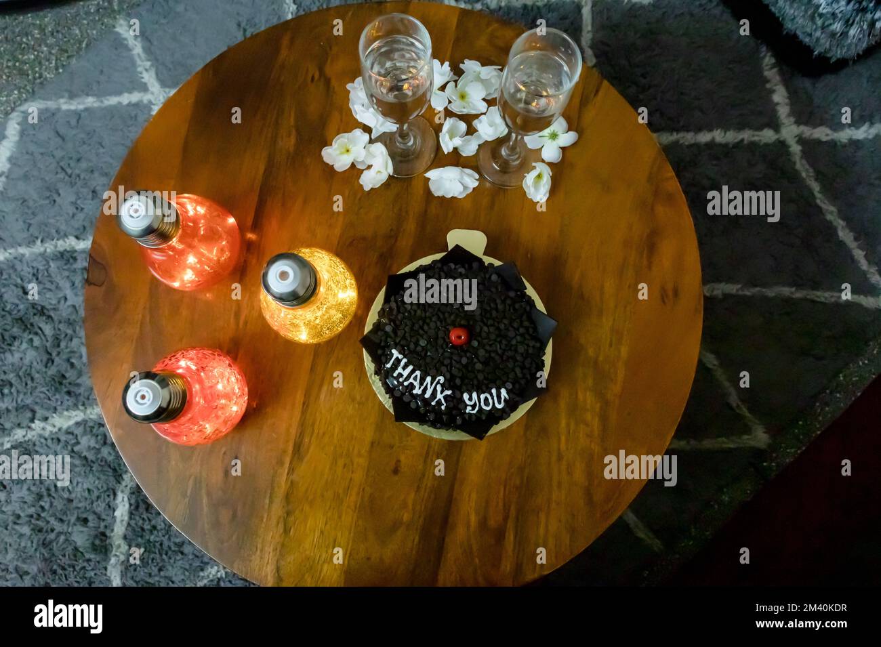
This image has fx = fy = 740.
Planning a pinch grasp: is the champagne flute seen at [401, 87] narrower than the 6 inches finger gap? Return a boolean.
true
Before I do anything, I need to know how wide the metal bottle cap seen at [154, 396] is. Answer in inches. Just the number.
1.8
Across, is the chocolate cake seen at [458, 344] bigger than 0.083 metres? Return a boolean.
true
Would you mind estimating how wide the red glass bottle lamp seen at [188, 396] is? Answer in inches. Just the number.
3.6
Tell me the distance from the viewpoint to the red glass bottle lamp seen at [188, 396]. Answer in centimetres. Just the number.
68.8
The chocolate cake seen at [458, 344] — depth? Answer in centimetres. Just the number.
72.0
